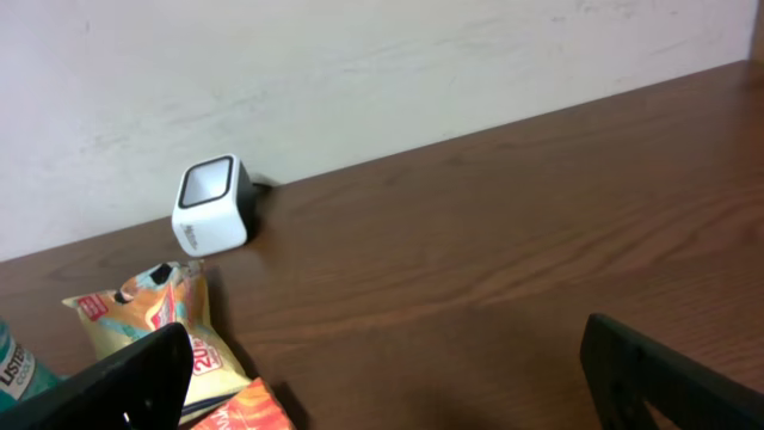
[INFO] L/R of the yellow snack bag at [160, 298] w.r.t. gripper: Left
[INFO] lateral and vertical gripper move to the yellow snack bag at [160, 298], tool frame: 211 mm left and 157 mm down
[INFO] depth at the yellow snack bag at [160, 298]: 370 mm
